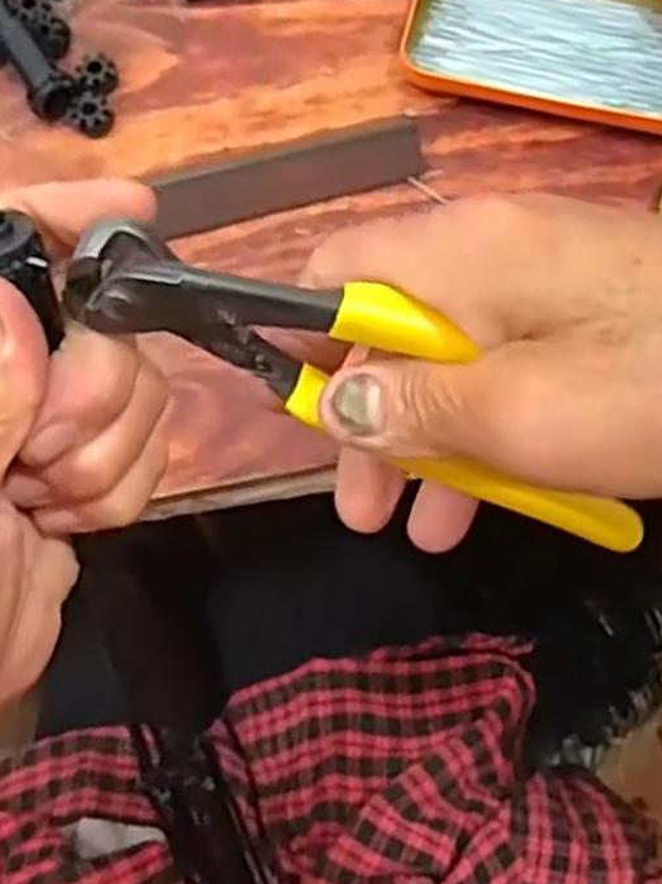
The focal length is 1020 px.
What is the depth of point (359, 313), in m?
0.238
